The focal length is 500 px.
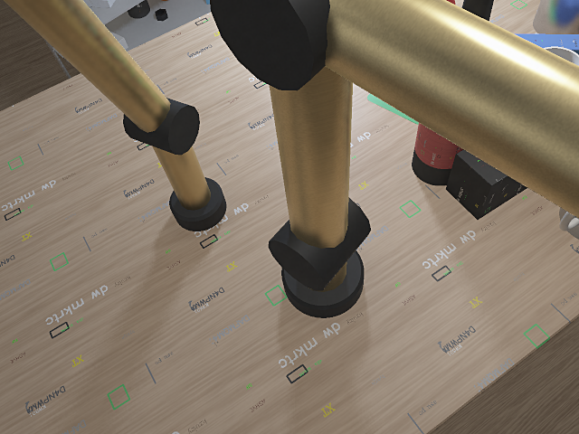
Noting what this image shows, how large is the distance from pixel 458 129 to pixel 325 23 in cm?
9.1

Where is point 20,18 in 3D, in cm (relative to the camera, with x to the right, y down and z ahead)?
(-115.6, -85.3, 213.9)

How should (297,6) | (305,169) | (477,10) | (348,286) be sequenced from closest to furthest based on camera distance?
(297,6) → (305,169) → (477,10) → (348,286)

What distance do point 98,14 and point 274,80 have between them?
4.626 ft

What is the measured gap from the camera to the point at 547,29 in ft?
2.805

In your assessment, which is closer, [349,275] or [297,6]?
[297,6]

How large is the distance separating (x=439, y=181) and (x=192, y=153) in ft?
1.145

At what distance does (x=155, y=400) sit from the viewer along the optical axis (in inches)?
23.43

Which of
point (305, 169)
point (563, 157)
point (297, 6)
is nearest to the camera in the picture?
point (563, 157)

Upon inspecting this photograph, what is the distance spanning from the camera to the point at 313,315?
0.623 meters

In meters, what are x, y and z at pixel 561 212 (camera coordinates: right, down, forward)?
(0.366, -0.005, 0.671)

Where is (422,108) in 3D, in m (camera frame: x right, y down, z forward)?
(0.069, -0.057, 0.259)

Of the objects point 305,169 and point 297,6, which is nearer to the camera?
point 297,6

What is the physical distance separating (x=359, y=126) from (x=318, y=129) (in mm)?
451

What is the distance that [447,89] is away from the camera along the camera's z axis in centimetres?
24.5

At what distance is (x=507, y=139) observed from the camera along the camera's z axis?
23.8cm

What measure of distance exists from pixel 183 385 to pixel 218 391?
0.045 meters

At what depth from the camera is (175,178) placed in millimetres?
637

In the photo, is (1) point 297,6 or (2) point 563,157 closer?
(2) point 563,157

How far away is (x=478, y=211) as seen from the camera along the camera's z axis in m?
0.672

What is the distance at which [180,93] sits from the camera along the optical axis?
0.879 meters

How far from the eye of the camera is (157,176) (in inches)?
30.77
